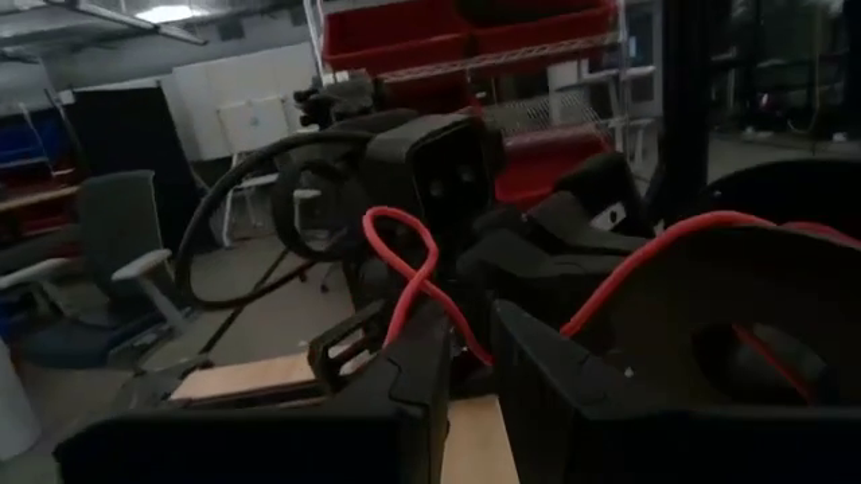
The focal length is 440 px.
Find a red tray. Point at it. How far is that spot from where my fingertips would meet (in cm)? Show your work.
Where the fingertips would meet: pixel (473, 321), depth ≈ 11.0 cm
Red tray: pixel (398, 27), depth ≈ 178.7 cm
Ahead = object depth − fingertip depth = 178.7 − 11.0 = 167.7 cm
Right of the fingertips ≈ -15.2 cm
Down from the fingertips ≈ -92.0 cm
Total distance = √(ahead² + right² + down²) = √(167.7² + (-15.2)² + (-92.0)²) = 191.9 cm
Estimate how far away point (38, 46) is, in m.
4.433
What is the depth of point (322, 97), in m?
0.410
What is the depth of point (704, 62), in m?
0.429
